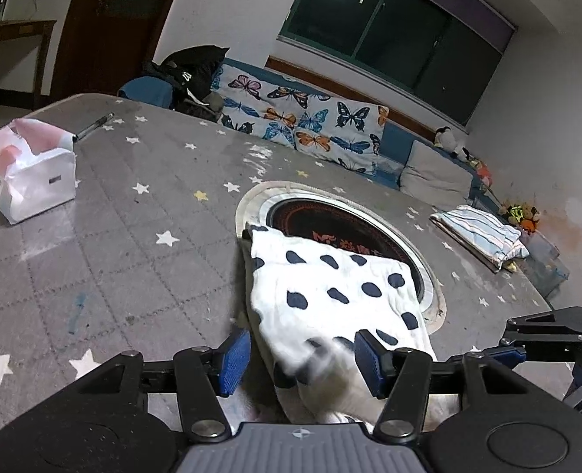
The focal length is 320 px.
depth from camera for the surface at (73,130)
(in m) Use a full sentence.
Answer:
The distance between the lens and the surface at (73,130) is 0.398 meters.
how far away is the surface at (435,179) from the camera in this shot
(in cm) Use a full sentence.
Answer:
Seen from the camera, the surface at (435,179) lies at a depth of 211.5 centimeters.
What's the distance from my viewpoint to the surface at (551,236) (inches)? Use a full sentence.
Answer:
The surface at (551,236) has a depth from the camera of 66.2 inches.
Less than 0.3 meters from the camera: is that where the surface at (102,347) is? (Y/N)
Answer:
Y
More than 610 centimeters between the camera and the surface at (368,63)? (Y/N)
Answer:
N
